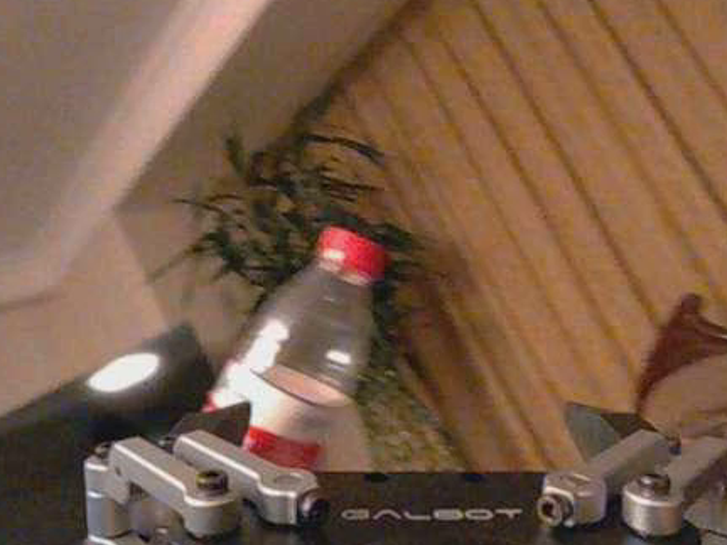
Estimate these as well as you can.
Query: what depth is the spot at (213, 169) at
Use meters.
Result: 3.03 m
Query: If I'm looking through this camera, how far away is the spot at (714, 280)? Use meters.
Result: 2.10 m
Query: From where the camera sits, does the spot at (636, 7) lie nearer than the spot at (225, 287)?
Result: yes
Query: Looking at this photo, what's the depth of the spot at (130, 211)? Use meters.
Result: 2.91 m
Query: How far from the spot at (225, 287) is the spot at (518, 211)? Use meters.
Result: 1.36 m
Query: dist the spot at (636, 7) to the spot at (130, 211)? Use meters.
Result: 2.15 m
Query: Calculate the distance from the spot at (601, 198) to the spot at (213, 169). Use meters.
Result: 1.71 m
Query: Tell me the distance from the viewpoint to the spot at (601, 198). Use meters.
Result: 2.27 m
